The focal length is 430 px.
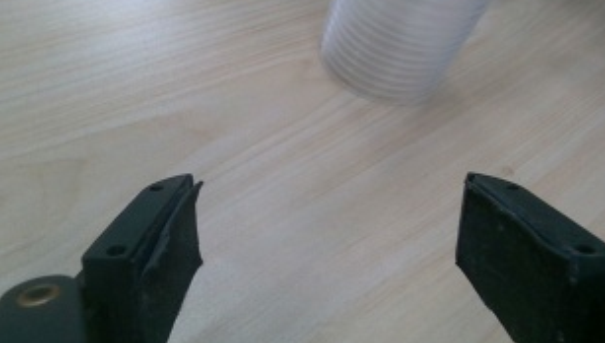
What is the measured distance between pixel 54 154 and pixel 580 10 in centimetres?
36.9

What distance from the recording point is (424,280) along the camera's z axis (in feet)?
0.57

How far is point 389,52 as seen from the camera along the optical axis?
0.670 feet

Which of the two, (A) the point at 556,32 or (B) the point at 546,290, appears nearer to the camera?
(B) the point at 546,290

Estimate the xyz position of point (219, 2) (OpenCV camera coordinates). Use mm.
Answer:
(-47, -96, 244)

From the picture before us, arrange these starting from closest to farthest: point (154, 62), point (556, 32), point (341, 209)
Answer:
point (341, 209)
point (154, 62)
point (556, 32)

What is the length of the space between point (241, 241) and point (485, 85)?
175mm

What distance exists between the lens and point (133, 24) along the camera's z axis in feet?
0.72

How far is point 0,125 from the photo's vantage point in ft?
0.56

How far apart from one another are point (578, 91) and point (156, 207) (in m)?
0.28

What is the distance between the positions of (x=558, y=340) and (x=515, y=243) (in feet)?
0.06

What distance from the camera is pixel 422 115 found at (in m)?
0.23

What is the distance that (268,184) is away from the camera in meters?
0.18

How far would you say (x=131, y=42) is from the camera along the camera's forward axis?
21.2 cm

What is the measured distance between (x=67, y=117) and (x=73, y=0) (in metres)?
0.08

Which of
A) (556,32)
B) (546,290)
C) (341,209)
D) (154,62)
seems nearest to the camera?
(546,290)

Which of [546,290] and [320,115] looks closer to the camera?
[546,290]

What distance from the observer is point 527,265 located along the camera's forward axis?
7.8cm

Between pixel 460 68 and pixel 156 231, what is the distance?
22.9 centimetres

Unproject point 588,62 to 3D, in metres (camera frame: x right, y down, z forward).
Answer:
(0.191, -0.073, 0.292)

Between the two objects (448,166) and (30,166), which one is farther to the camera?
(448,166)

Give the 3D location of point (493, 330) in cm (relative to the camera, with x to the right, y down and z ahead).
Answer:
(7.5, 6.2, 16.8)

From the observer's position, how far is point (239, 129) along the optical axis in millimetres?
196
